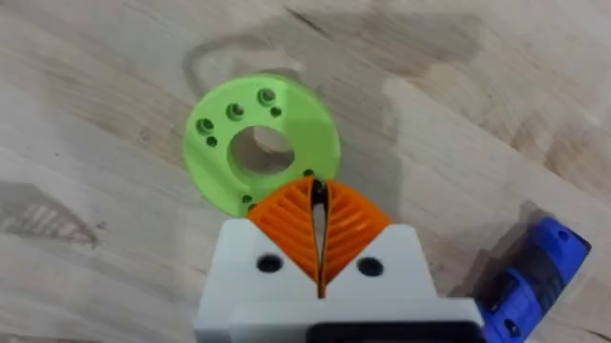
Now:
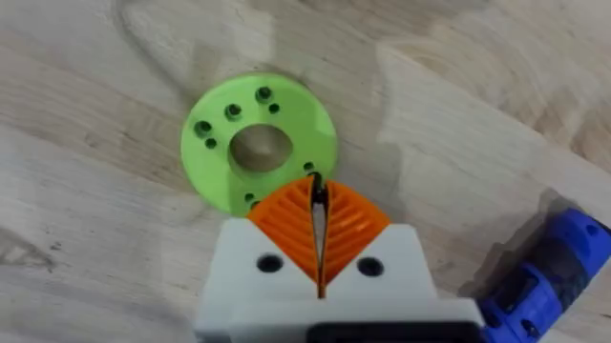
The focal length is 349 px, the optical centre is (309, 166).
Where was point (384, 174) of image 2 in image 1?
[382, 178]
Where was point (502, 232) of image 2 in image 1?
[488, 239]
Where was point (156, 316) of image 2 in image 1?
[176, 299]
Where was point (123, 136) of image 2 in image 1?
[170, 133]
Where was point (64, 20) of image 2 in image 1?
[138, 40]
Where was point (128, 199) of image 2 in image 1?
[166, 187]
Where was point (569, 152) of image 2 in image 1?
[542, 168]
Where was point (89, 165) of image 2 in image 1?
[139, 155]
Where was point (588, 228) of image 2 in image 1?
[560, 233]
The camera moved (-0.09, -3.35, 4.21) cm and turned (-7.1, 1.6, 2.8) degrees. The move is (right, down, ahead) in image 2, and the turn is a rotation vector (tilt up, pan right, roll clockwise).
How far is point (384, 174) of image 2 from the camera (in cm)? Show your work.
Same point in image 1: (382, 178)
Lens distortion: small
Without the rotation = (382, 178) rotated by (7.1, -1.6, -2.8) degrees = (372, 131)
Disparity in y = 131 - 174 = -43 px
Pixels from centre = 131 - 166 = -35 px
Depth = (focal length * move down - pixels from centre * move ahead) / disparity = (349 * (-3.35) - (-35) * 4.21) / (-43) = (-1169.15 - (-147.35)) / (-43) = -1021.8 / (-43) = 23.8 cm
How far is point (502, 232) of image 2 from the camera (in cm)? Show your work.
Same point in image 1: (488, 239)
Lens distortion: small
Without the rotation = (488, 239) rotated by (7.1, -1.6, -2.8) degrees = (475, 186)
Disparity in y = 186 - 232 = -46 px
Pixels from centre = 186 - 166 = 20 px
Depth = (focal length * move down - pixels from centre * move ahead) / disparity = (349 * (-3.35) - 20 * 4.21) / (-46) = (-1169.15 - 84.2) / (-46) = -1253.35 / (-46) = 27.2 cm
